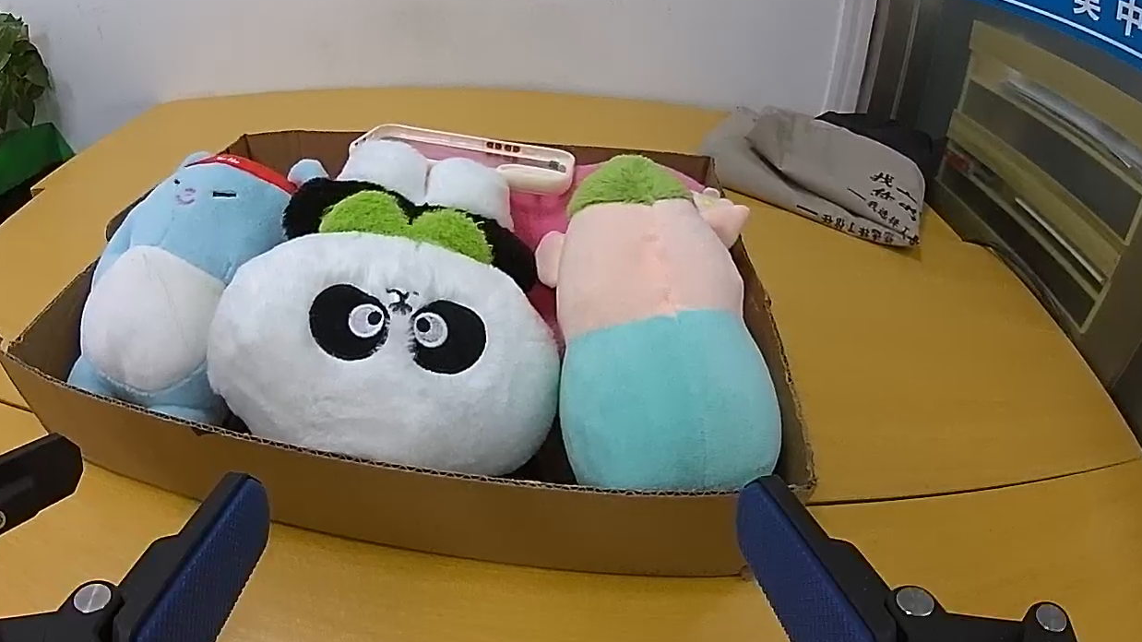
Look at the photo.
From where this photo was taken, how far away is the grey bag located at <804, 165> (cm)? around 61.1 centimeters
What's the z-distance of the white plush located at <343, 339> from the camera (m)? around 0.228 meters
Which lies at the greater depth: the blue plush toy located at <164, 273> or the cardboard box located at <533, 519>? the blue plush toy
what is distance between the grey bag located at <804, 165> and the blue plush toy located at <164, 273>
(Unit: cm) around 67.2 centimeters
